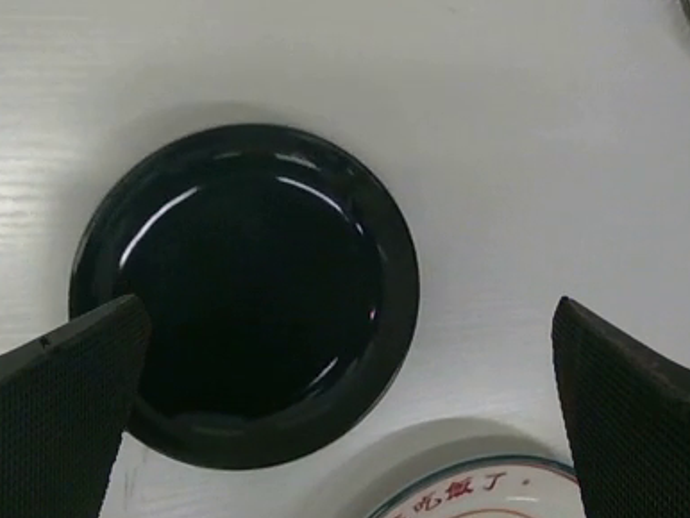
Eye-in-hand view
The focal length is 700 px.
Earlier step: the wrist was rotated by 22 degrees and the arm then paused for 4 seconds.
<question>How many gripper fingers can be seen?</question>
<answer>Two</answer>
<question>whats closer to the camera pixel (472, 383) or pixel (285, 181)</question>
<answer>pixel (285, 181)</answer>
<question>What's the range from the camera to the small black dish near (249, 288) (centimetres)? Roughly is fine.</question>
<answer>31cm</answer>
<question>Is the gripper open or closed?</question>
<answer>It is open</answer>
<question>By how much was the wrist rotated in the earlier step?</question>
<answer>22 degrees</answer>
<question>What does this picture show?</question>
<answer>A round, shiny black plate sits on a pale surface between two dark gripper fingers, with part of a white dish with red Chinese characters at the bottom edge.</answer>
